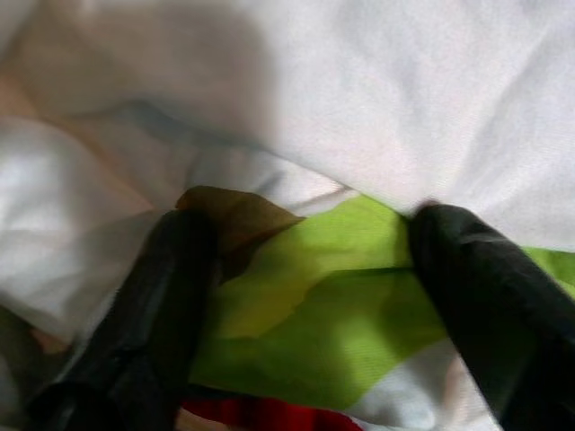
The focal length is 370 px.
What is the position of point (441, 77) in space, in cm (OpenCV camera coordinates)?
(3.7, -3.3, 8.8)

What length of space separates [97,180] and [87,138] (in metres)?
0.01

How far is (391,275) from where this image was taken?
0.09 m

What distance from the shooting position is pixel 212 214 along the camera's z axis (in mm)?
90

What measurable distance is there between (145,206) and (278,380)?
0.06 meters

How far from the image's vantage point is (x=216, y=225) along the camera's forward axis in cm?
9.0

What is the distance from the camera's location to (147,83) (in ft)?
0.28

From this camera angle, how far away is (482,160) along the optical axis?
0.10 m

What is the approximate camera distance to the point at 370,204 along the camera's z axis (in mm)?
94

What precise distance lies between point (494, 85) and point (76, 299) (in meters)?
0.12

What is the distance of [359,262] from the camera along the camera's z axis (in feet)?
0.30

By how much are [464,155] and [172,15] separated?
78 mm

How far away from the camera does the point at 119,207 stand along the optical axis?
0.10m

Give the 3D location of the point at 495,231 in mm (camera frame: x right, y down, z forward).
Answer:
(47, 4, 82)

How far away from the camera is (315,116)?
3.26 inches

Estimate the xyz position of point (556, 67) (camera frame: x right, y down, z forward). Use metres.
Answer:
(0.069, -0.037, 0.094)

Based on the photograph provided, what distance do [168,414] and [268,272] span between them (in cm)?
3.5

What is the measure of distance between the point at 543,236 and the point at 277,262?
7.9cm
